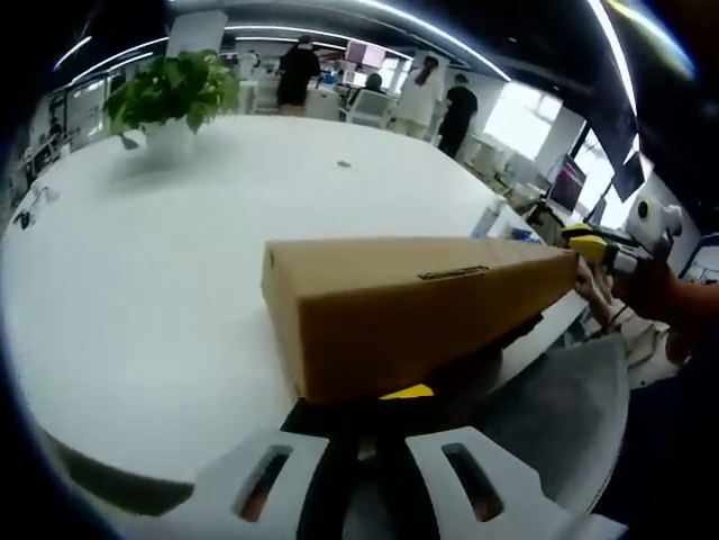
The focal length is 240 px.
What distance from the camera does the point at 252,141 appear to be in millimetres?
581

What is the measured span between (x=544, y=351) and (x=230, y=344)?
1.589 feet

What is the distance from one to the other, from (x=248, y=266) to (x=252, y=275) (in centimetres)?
1.7

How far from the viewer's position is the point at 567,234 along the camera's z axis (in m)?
0.21

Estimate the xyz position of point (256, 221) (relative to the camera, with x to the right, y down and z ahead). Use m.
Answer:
(-0.179, -0.076, 0.345)

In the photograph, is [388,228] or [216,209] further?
[388,228]

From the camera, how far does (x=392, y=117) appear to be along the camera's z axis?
8.128 feet

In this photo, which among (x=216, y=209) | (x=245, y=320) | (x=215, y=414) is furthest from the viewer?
(x=216, y=209)

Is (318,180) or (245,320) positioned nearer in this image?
(245,320)

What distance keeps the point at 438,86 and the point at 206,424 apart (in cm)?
311.4

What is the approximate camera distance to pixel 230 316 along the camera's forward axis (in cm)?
22.6

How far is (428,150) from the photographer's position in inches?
41.99

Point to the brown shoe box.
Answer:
[404,309]

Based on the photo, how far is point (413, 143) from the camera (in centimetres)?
107.0

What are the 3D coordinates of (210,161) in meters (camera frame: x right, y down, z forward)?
(-0.387, -0.261, 0.443)

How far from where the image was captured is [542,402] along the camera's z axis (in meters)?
0.22

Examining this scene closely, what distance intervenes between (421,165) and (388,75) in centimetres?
581.9

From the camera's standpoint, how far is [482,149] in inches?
158.45

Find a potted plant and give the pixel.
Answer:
(169,96)
